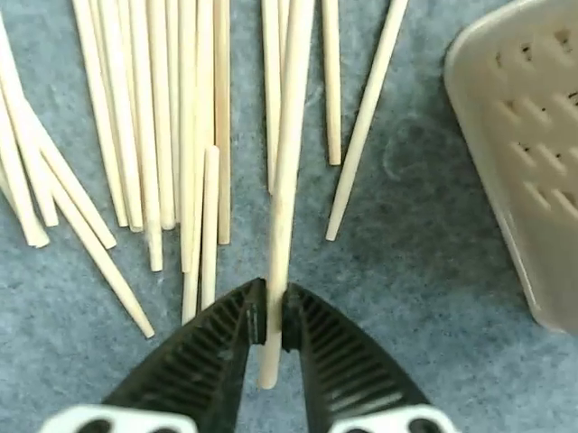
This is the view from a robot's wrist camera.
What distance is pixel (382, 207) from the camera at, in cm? 17 cm
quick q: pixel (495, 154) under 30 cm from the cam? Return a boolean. true
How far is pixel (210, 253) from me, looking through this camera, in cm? 17 cm
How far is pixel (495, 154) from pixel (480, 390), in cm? 11 cm
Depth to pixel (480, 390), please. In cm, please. 19 cm
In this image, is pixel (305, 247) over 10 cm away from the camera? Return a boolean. true
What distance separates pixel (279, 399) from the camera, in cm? 19 cm
